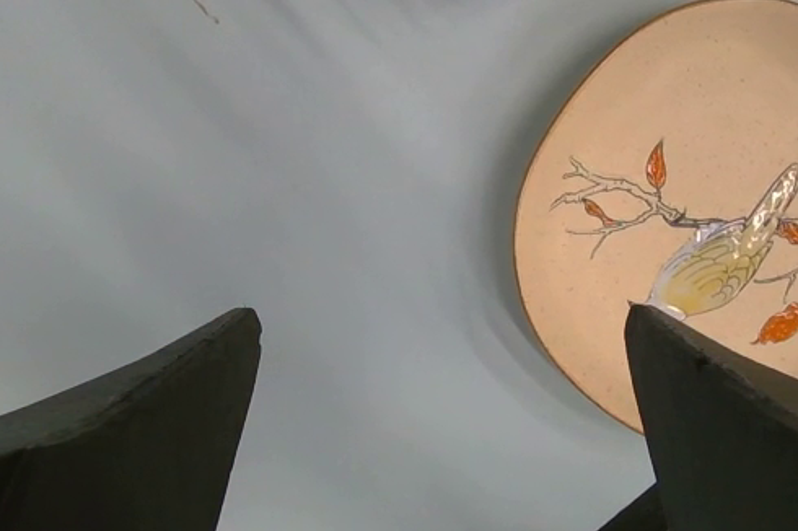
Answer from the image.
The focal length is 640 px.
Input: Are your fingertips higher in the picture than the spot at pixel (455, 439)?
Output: Yep.
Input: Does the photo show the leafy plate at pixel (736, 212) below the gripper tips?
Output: Nope.
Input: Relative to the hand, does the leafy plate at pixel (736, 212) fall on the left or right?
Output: Right.
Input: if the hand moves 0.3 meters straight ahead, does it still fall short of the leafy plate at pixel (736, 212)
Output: Nope.
